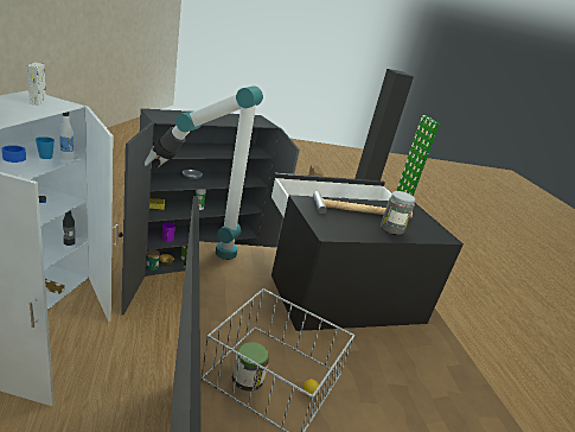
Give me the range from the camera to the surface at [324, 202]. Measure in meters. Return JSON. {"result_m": 1.40}
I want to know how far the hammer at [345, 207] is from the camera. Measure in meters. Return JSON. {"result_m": 1.41}
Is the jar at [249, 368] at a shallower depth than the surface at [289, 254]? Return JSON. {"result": true}
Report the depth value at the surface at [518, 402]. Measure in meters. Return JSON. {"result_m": 2.40}
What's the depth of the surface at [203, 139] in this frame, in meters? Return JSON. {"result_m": 2.78}
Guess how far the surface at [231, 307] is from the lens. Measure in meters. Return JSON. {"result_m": 1.38}
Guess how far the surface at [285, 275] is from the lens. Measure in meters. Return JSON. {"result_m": 1.45}
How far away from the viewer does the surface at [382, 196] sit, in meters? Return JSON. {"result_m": 1.78}
